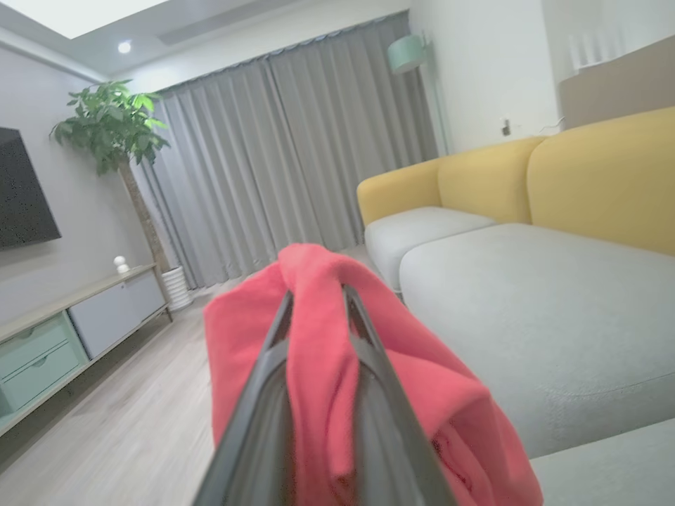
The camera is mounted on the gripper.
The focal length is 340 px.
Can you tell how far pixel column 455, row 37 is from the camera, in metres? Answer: Its depth is about 2.505 m.
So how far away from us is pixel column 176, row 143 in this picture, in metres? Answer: Around 3.469 m.
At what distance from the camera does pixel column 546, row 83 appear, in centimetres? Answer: It's 169.8 cm away.
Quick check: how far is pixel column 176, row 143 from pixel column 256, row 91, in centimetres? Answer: Somewhere around 96.5 cm.
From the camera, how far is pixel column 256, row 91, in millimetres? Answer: Roughly 3405 mm.
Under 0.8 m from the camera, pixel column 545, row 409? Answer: yes
